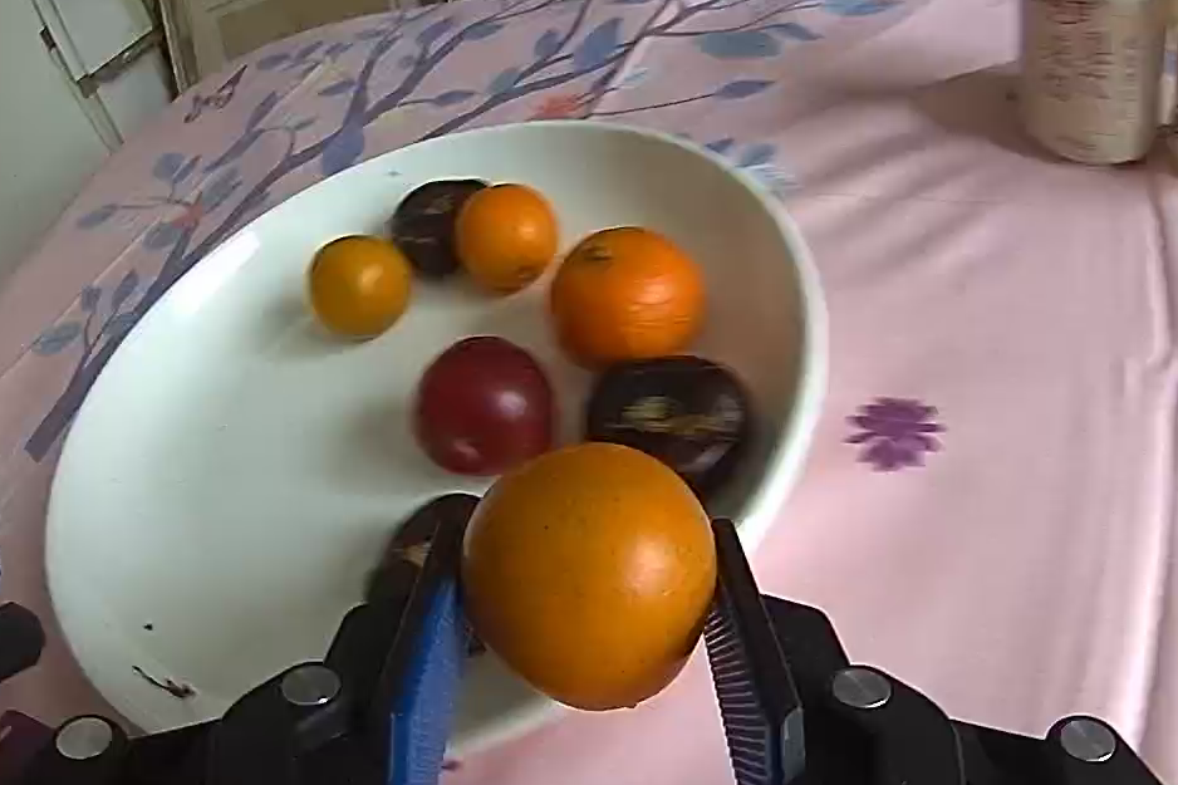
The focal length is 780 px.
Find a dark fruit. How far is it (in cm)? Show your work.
Location: (482, 393)
Edges: (415, 406), (553, 406)
Size in the image = 553 - 415 = 138 px
Physical size ≈ 3.7 cm
Distance = focal length × physical size / size in the image = 780 × 3.7 / 138 = 20.9 cm
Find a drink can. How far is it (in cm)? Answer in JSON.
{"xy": [1089, 93], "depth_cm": 23.3}
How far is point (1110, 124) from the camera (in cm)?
23.6
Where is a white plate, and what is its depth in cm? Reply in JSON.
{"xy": [239, 474], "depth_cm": 24.3}
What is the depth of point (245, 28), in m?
1.201
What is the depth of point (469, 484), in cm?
21.5
